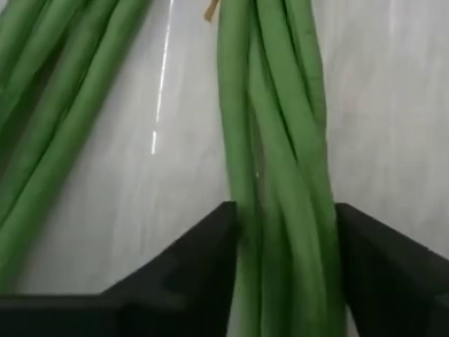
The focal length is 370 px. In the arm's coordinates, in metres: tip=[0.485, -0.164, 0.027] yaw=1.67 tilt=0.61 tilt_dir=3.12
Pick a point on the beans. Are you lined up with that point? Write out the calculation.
Beans: pixel (284, 244)
Going straight down, the gripper lands at: (286, 217)
Gap right in the picture ~ -0.001 m
Gap up in the picture ~ -0.008 m
Picture right, in the arm's axes = (cos(yaw), sin(yaw)) = (cos(1.67), sin(1.67)) = (-0.099, 0.995)
Picture up, in the arm's axes = (-sin(yaw), cos(yaw)) = (-0.995, -0.099)
Move = gap right * picture right + gap up * picture up = -0.001 * (-0.099, 0.995) + (-0.008) * (-0.995, -0.099) = (0.008, 0.000) m
Target = tip + move = (0.485, -0.164) + (0.008, 0.000) = (0.493, -0.164) m
Distance to move = sqrt(0.008**2 + 0.000**2) = 0.008 m
Lined up (within 0.02 m)? 0.008 < 0.02, so yes
